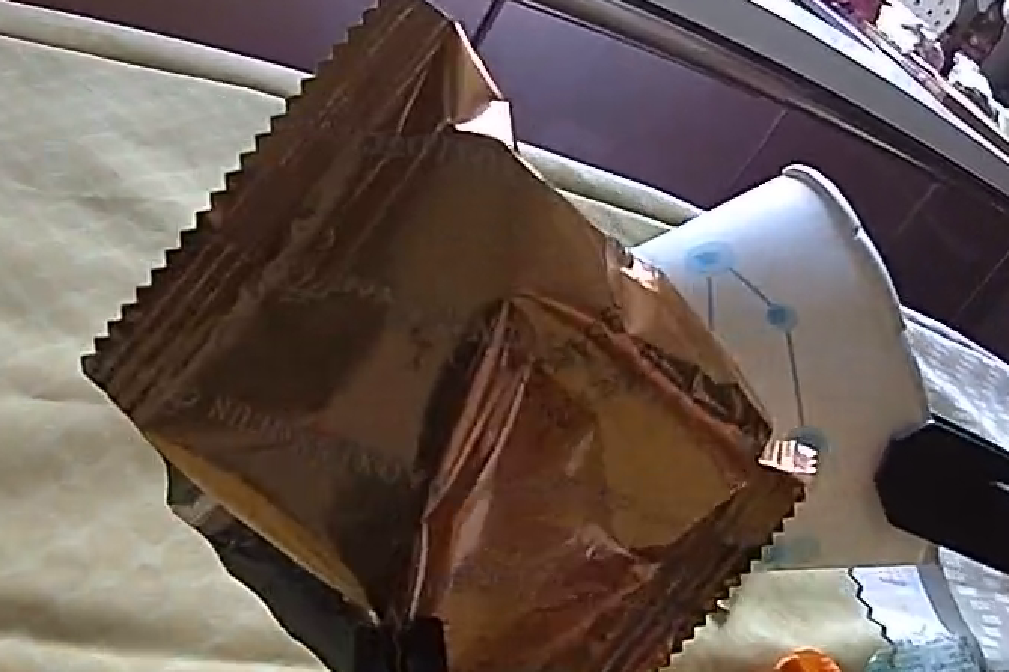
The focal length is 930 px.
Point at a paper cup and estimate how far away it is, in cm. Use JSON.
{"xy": [786, 279], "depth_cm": 15.5}
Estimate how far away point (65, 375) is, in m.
0.212
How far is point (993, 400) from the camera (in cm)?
50.2
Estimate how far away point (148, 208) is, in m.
0.269
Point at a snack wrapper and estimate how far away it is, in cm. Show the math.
Location: (393, 354)
Endpoints: (312, 577), (604, 234)
Size in pixels = √((604 − 312)² + (577 − 234)²) = 450 px
Physical size ≈ 5.3 cm
Distance from the camera = focal length × physical size / size in pixels = 930 × 5.3 / 450 = 11.0 cm
